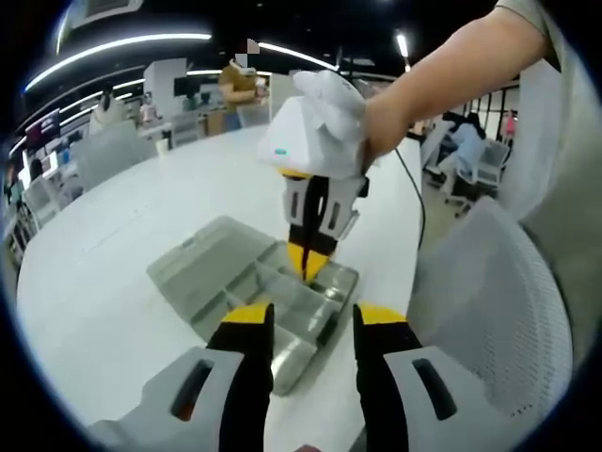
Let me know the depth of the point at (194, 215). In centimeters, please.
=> about 38.2 cm
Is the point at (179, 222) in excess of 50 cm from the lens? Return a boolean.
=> false
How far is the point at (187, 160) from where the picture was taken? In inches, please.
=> about 27.7 in
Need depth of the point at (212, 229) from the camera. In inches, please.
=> about 11.6 in
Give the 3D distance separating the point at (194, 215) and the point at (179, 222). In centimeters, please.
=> about 3.9 cm
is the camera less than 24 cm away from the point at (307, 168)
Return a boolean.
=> true
